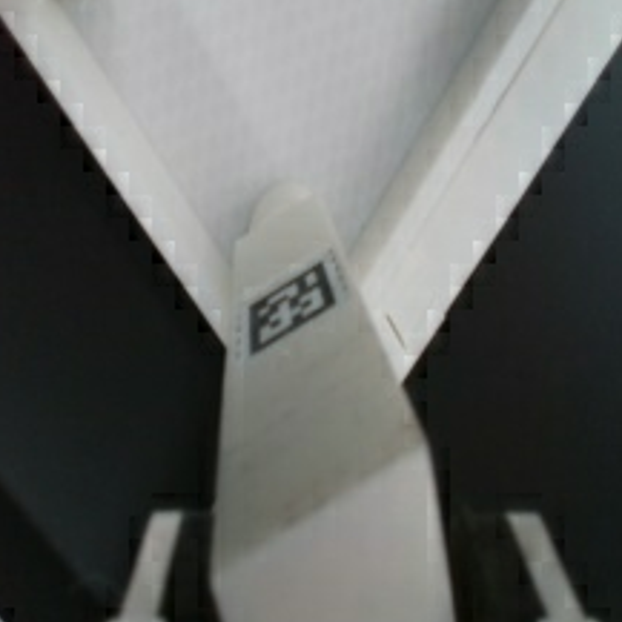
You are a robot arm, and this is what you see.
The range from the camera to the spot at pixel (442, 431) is 0.212m.
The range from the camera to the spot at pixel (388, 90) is 0.179m.
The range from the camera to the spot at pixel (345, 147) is 0.182m.
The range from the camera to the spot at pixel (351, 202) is 0.187m.
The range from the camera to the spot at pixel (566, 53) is 0.155m.
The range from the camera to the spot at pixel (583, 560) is 0.233m.
